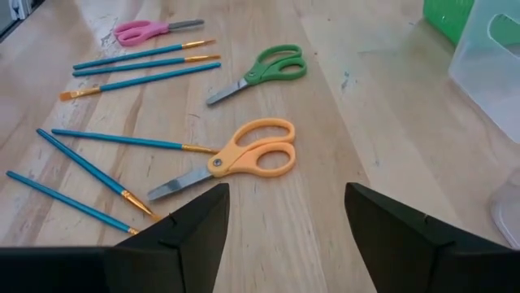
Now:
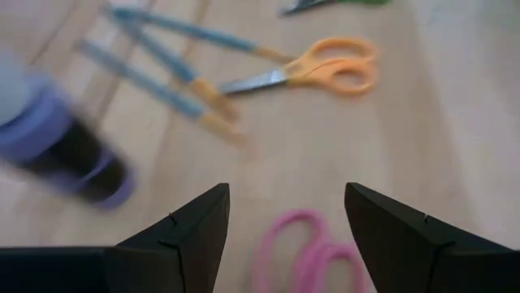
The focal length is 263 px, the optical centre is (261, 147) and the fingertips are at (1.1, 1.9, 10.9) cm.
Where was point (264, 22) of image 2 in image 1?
[191, 118]
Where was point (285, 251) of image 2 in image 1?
out of view
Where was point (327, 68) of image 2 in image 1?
[250, 155]
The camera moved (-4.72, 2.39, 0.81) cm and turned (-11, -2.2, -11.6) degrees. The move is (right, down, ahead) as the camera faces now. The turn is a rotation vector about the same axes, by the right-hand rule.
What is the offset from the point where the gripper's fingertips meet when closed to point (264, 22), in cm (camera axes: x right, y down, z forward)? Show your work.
Match in image 1: (191, 118)
Lens distortion: small
Without the rotation = (191, 118) rotated by (11, 2.2, 11.6) degrees = (211, 53)
Parallax in x = 211 - 264 = -53 px
Pixels from centre = 211 - 261 = -50 px
Depth = (focal length * move right - pixels from centre * move ahead) / parallax = (263 * (-4.72) - (-50) * 0.81) / (-53) = (-1241.36 - (-40.5)) / (-53) = -1200.86 / (-53) = 22.7 cm
Right of the camera = (x - centre x) * depth / focal length = (264 - 261) * 22.7 / 263 = 0.3 cm
Down from the camera = (y - centre y) * depth / focal length = (22 - 147) * 22.7 / 263 = -10.8 cm
From the fingertips = (right, down, depth) - fingertips = (0.3, -10.8, 22.7) - (1.1, 1.9, 10.9) = (-0.8, -12.7, 11.8) cm
Between the fingers? no
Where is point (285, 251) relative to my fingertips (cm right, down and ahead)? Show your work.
Match in image 1: out of view, so can't triangulate
Estimated depth ~ 13.7 cm
Right of the camera = (x - centre x) * depth / focal length = (285 - 261) * 13.7 / 263 = 1.3 cm
Down from the camera = (y - centre y) * depth / focal length = (251 - 147) * 13.7 / 263 = 5.4 cm
From the fingertips = (right, down, depth) - fingertips = (1.3, 5.4, 13.7) - (1.1, 1.9, 10.9) = (0.2, 3.5, 2.8) cm
Between the fingers? no
